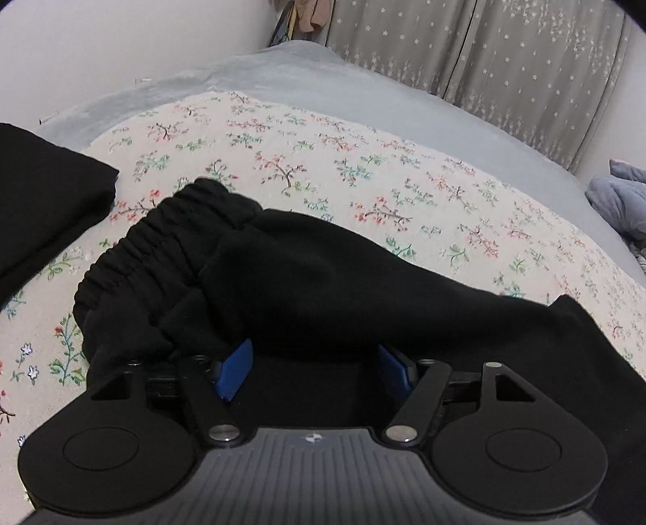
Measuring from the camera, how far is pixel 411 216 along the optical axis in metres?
0.26

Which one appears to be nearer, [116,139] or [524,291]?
[524,291]

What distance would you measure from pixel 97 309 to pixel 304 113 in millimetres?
397

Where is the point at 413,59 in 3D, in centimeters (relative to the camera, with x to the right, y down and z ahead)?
(65.7, -143.4, 152.4)

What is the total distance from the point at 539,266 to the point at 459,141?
0.36m

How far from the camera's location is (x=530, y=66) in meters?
1.22

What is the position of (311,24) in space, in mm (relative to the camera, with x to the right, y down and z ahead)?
(-16, -1706, 1495)

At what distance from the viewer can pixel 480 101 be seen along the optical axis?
155.4 centimetres

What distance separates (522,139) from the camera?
1596 millimetres

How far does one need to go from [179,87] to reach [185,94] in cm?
5.3

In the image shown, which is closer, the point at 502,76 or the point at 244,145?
the point at 244,145

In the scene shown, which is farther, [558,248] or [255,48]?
[255,48]

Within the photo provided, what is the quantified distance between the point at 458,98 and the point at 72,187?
7.078 feet

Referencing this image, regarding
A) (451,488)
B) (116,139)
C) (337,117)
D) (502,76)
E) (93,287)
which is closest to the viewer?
(451,488)

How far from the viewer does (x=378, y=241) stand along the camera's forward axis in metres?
0.22

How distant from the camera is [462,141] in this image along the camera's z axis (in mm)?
512

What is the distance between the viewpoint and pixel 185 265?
12.9 centimetres

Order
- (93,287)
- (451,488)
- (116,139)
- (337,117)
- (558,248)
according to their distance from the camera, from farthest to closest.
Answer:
1. (337,117)
2. (558,248)
3. (116,139)
4. (93,287)
5. (451,488)

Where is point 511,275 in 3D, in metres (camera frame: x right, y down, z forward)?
(0.184, -0.001, 0.235)

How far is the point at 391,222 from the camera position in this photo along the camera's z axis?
244mm

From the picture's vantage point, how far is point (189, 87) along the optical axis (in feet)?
1.39

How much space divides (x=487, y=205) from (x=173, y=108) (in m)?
0.44

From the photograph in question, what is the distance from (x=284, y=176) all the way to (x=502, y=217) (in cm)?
26.5
